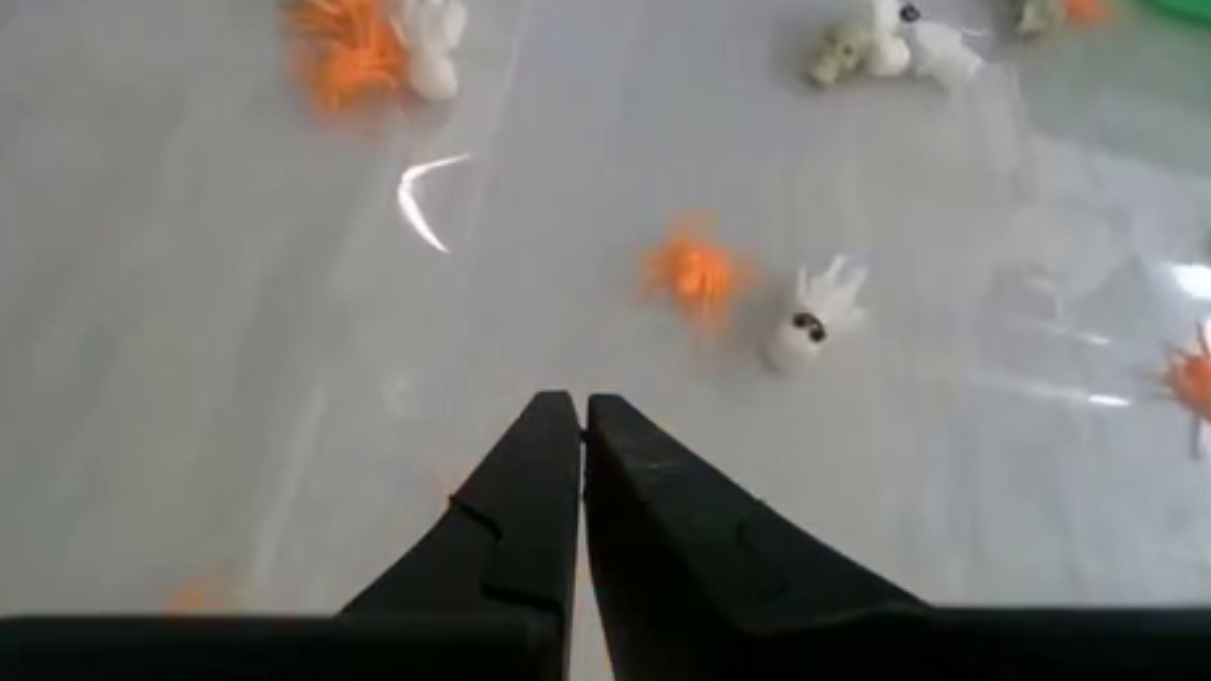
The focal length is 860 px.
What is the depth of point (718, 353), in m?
0.20
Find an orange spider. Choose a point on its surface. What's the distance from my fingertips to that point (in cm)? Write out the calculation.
Where the fingertips would meet: at (597, 444), depth ≈ 10.9 cm
Orange spider: at (697, 272), depth ≈ 21.4 cm
Forward = object depth - fingertip depth = 21.4 - 10.9 = 10.5 cm
Right of the fingertips ≈ 3.5 cm
Down from the fingertips ≈ -2.5 cm
Straight-line distance = √(forward² + right² + down²) = √(10.5² + 3.5² + (-2.5)²) = 11.3 cm
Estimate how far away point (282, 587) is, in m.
0.16
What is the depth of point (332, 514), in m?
0.17
